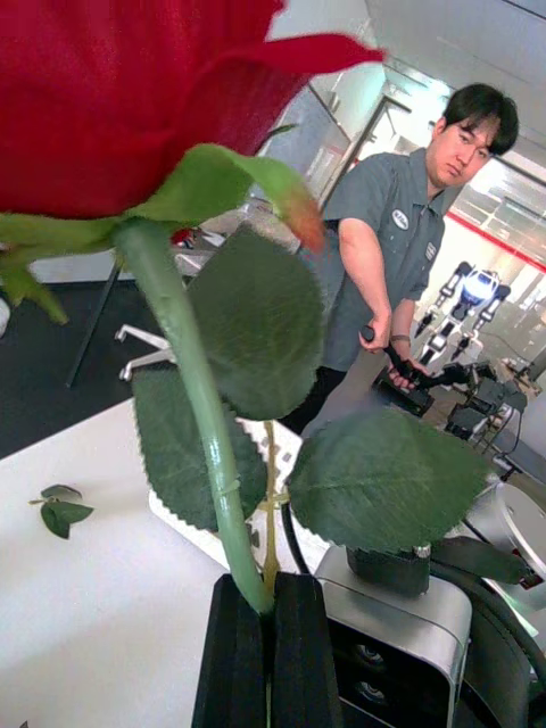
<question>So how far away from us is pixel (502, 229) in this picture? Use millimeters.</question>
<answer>I'd say 4377 mm.</answer>
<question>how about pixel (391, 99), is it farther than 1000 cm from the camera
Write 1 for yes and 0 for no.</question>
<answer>0</answer>
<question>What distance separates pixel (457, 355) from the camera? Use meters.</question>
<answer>It's roughly 4.391 m from the lens.</answer>
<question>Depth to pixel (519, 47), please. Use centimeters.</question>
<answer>312.7 cm or so.</answer>
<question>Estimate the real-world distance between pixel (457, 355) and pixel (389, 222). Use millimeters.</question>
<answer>Best guess: 3545 mm.</answer>
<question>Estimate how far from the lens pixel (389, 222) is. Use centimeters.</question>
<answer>120.4 cm from the camera.</answer>
